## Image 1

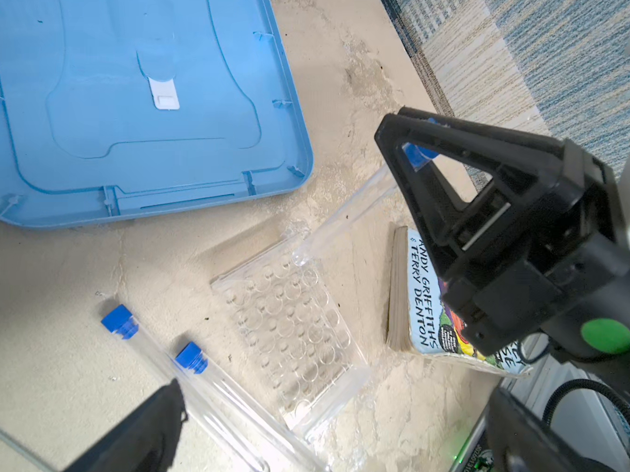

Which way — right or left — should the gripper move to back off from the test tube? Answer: Right.
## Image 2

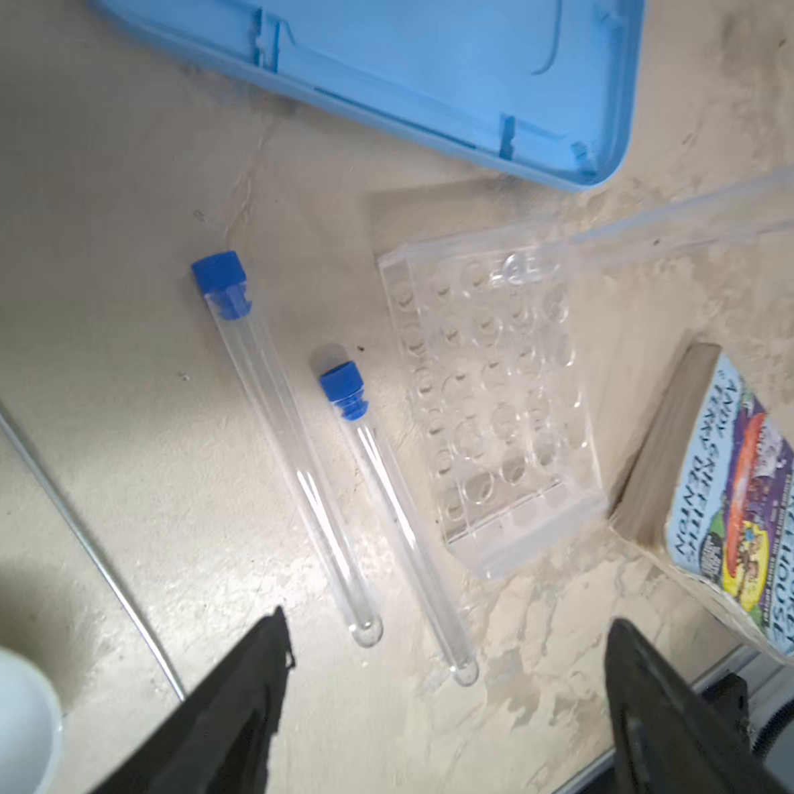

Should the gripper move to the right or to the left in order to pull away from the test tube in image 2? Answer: Right.
